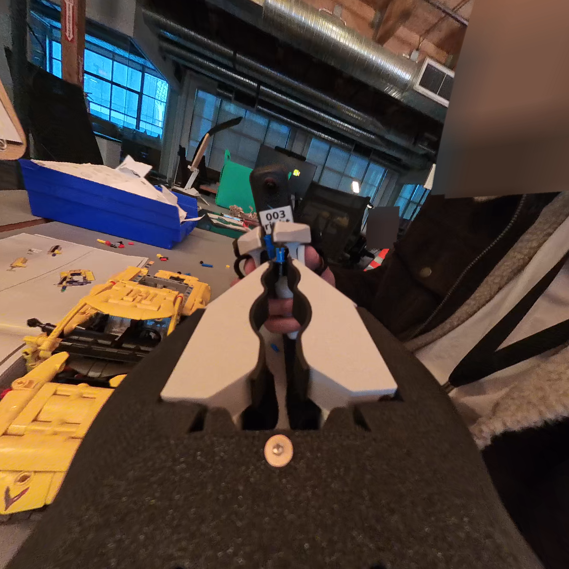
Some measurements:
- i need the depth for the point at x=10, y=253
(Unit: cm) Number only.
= 33.5
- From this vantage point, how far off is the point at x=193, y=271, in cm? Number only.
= 48.0
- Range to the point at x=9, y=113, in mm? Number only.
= 356
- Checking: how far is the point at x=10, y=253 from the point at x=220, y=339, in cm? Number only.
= 44.8
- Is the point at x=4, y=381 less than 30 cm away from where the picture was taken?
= yep
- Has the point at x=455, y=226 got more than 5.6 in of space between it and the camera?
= yep
